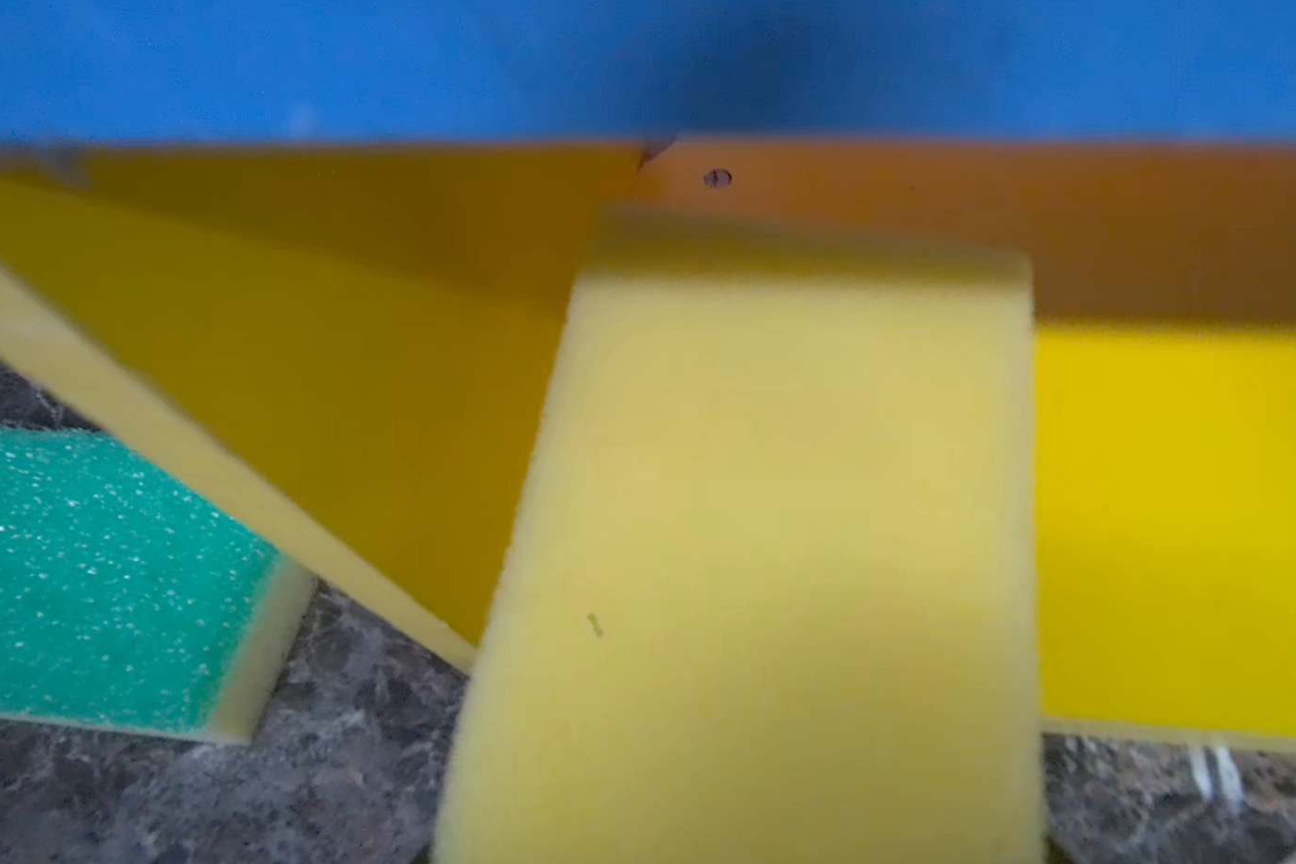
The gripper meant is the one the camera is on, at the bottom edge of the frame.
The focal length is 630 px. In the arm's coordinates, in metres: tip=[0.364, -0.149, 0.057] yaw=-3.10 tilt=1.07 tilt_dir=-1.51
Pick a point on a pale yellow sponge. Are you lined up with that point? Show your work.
Pale yellow sponge: pixel (757, 591)
Where the gripper would land if it went straight down: (727, 816)
Gap right in the picture ≈ 0.005 m
Gap up in the picture ≈ 0.020 m
Picture right, in the arm's axes = (cos(yaw), sin(yaw)) = (cos(-3.10), sin(-3.10)) = (-0.999, -0.042)
Picture up, in the arm's axes = (-sin(yaw), cos(yaw)) = (0.042, -0.999)
Move = gap right × picture right + gap up × picture up = 0.005 × (-0.999, -0.042) + 0.020 × (0.042, -0.999) = (-0.004, -0.020) m
New position = tip + move = (0.364, -0.149) + (-0.004, -0.020) = (0.360, -0.169) m
Distance to move = √((-0.004)² + (-0.020)²) = 0.02040 m
Lined up (within 0.02 m)? 0.02040 ≥ 0.02, so no
